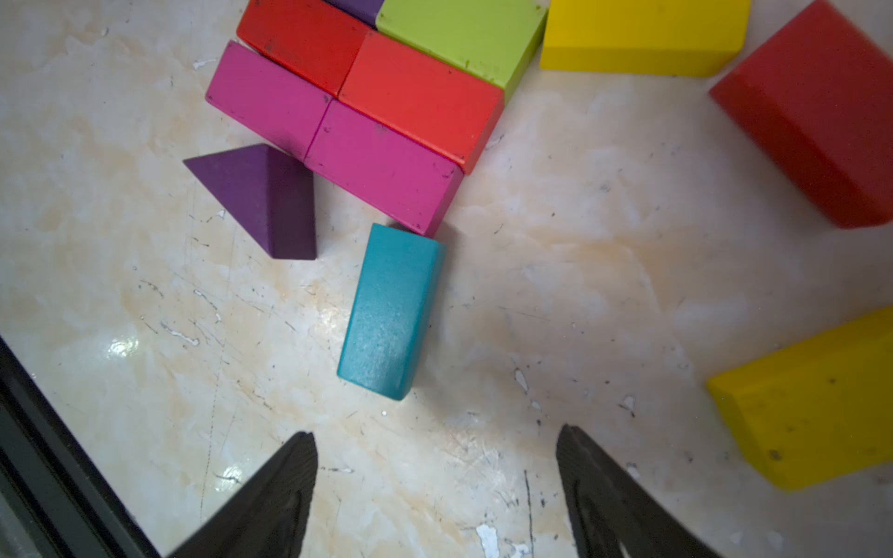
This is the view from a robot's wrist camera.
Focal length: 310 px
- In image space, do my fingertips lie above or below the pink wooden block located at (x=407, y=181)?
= Below
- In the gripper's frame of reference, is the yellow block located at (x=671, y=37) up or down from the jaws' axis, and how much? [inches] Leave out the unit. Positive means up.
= 4.1
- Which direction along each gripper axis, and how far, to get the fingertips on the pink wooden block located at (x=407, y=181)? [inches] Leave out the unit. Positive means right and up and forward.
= (-0.5, 2.4, 2.4)
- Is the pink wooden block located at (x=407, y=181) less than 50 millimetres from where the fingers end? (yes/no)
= No
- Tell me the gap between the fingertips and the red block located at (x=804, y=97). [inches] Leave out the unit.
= 5.9
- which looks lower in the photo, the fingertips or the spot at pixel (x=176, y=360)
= The fingertips
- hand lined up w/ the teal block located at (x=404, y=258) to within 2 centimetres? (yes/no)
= No
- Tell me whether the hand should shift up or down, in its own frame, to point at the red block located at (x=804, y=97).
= up
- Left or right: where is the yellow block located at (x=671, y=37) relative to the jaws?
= right
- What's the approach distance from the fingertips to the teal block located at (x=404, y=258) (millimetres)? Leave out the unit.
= 49
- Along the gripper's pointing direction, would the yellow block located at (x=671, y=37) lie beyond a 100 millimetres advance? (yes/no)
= No
